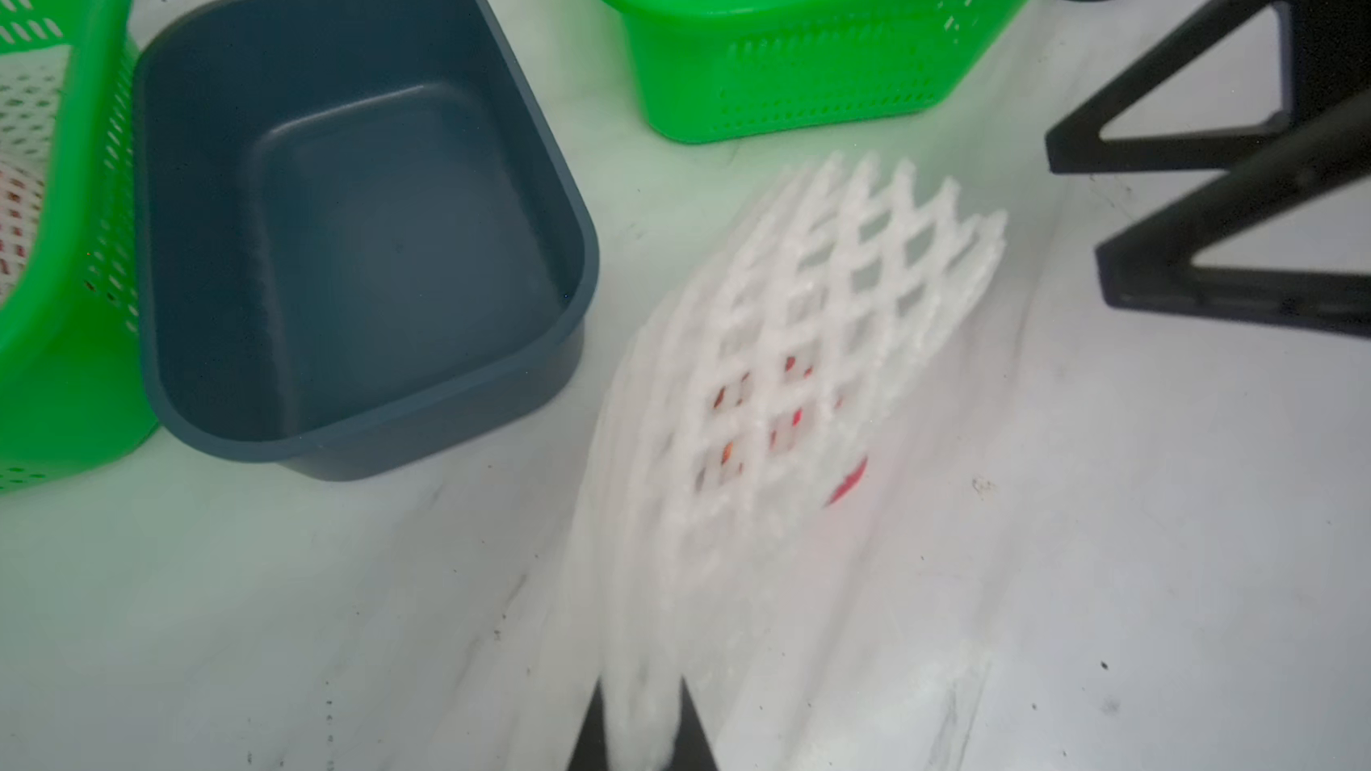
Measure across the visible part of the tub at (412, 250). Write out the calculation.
True size ~ 16.3 cm
Opposite edges: (137, 269), (572, 177)
Apparent size = sqrt((572 - 137)**2 + (269 - 177)**2) = 445 px
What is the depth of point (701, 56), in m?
0.25
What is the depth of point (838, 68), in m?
0.27
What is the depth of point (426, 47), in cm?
30.7
